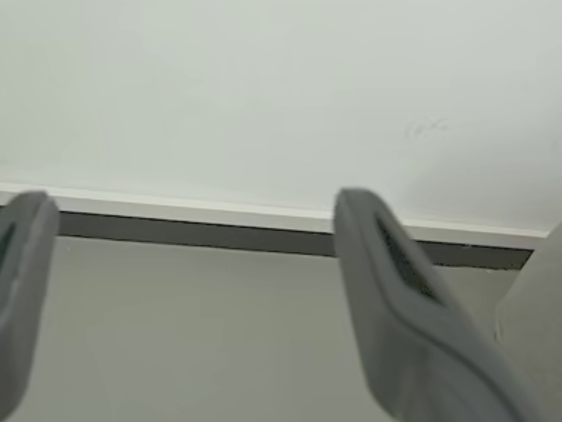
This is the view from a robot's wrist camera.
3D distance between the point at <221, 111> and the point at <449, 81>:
26.1 centimeters
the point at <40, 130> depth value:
72.4 centimeters
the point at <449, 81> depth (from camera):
80.9 centimeters
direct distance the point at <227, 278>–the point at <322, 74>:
27.4 centimeters
